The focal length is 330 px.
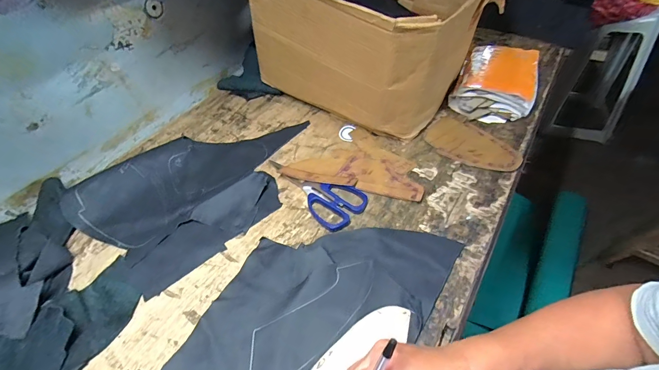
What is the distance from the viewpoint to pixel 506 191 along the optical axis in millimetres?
517

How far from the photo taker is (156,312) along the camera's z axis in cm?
40.7

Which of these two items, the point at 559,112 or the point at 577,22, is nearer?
the point at 577,22

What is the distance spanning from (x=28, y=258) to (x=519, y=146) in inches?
29.43

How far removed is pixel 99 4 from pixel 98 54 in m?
0.074

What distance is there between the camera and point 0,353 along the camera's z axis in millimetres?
360

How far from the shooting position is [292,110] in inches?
26.51

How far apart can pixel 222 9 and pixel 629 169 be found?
1.928m

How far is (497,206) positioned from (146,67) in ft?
2.104

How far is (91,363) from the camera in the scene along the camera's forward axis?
0.372 metres

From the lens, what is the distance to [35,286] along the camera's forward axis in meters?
0.399

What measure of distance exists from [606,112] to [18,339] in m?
2.247

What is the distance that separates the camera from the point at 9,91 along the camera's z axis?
45.8 centimetres

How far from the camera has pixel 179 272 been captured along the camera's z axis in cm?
44.2

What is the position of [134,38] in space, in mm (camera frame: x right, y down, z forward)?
(-332, -249, 564)

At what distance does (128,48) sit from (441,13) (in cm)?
65.5

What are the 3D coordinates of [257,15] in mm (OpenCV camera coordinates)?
(-125, -293, 573)

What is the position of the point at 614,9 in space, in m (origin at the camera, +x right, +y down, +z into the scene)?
(1.060, -0.653, 1.236)

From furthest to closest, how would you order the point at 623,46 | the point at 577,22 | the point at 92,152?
the point at 623,46, the point at 577,22, the point at 92,152

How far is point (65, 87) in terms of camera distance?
1.675 ft

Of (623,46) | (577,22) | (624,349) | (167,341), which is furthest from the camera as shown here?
(623,46)
